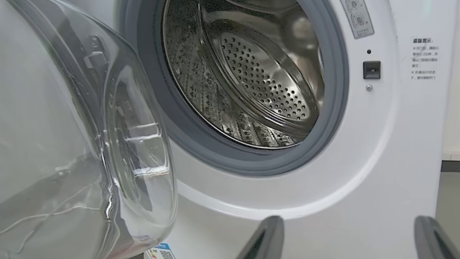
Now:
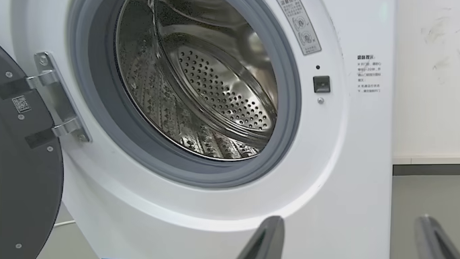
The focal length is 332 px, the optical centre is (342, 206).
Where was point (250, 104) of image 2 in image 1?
[290, 93]
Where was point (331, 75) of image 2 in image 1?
[382, 61]
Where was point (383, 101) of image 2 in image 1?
[438, 89]
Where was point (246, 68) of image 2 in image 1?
[288, 56]
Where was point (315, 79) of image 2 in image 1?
[365, 64]
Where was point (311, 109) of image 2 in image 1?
[358, 96]
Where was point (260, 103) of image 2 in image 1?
[299, 92]
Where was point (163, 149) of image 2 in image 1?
[205, 134]
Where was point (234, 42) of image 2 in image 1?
[277, 29]
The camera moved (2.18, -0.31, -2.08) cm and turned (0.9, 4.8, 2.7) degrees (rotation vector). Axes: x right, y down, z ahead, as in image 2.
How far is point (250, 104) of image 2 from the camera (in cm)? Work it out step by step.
Same point in image 1: (290, 93)
Lens distortion: small
With the camera's turn undone = (290, 93) rotated by (-0.9, -4.8, -2.7) degrees = (256, 100)
Disparity in x = 256 - 250 = 6 px, too small to triangulate
Estimated depth ≈ 86.4 cm
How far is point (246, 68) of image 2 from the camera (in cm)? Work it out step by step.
Same point in image 1: (288, 56)
Lens distortion: small
With the camera's turn undone = (288, 56) rotated by (-0.9, -4.8, -2.7) degrees = (252, 63)
Disparity in x = 252 - 246 = 6 px, too small to triangulate
Estimated depth ≈ 81.5 cm
